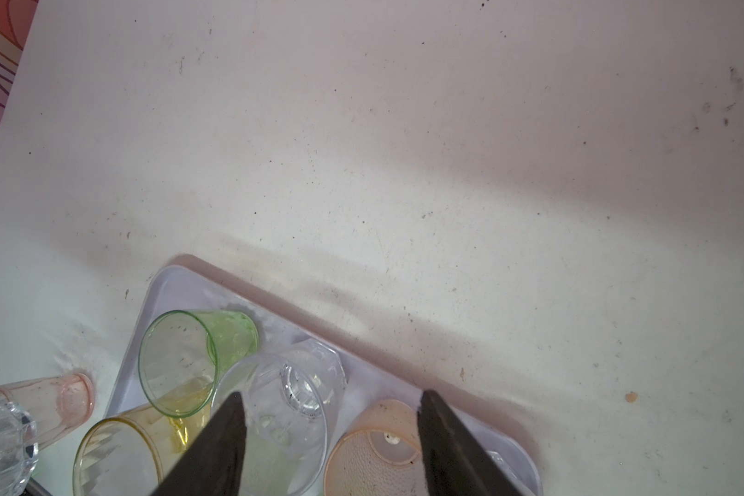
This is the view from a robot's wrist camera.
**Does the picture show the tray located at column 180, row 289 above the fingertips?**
yes

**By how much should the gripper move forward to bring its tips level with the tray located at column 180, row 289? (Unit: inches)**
8.3

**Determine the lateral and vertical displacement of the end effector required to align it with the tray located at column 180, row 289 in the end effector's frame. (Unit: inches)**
left by 6.5, then down by 4.5

